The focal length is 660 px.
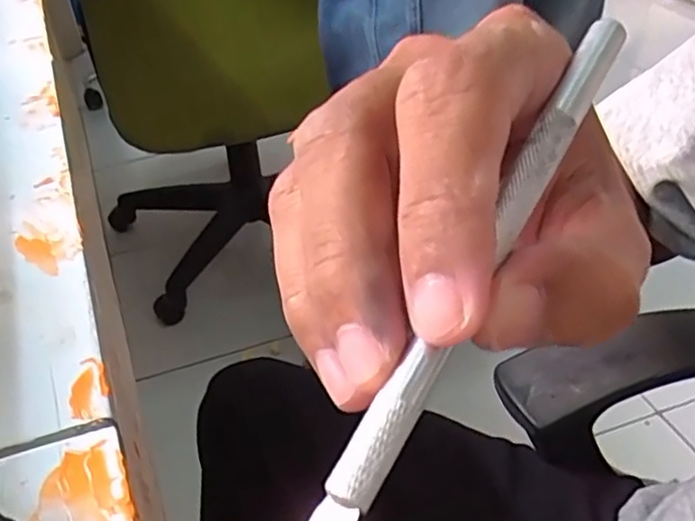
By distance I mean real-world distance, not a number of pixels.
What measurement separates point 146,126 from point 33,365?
2.980 feet

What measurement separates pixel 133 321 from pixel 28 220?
110.6 cm

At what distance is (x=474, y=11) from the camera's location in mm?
730

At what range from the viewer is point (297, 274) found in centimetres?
13.7

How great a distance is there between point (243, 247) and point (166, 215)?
24.5 centimetres

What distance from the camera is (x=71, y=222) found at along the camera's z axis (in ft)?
0.706

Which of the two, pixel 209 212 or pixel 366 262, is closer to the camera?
pixel 366 262

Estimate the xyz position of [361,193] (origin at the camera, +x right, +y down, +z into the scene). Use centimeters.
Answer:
(0.2, -1.2, 12.4)

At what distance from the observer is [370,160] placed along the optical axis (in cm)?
12.7

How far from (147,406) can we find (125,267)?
1.273 feet

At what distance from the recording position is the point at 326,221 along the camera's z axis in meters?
0.123

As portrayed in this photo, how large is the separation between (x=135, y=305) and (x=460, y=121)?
1.254 metres

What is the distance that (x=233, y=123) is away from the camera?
1113mm

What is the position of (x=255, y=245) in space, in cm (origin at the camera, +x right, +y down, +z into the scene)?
(-19.8, -3.2, 141.1)

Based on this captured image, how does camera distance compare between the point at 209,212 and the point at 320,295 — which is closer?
the point at 320,295

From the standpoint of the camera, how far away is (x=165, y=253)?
149.1 centimetres

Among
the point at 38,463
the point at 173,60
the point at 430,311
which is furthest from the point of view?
the point at 173,60

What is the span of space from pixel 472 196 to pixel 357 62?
2.323 feet

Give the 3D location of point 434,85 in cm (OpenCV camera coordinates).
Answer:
(1.5, -3.0, 11.8)

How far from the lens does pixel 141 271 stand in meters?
1.391

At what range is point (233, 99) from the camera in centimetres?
108.0

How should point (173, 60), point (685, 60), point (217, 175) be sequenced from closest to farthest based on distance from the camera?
point (685, 60)
point (173, 60)
point (217, 175)

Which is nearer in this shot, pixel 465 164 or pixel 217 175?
pixel 465 164
